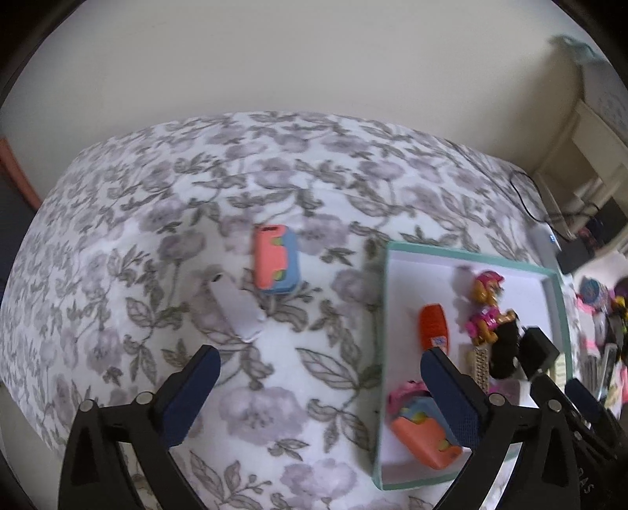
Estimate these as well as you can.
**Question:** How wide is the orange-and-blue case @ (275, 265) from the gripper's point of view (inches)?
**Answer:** 1.7 in

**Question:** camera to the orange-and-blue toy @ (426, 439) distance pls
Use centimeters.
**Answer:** 14.2 cm

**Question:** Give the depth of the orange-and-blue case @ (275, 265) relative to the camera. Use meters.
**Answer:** 0.224 m

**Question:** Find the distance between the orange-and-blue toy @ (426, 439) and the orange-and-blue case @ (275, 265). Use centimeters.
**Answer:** 20.2 cm

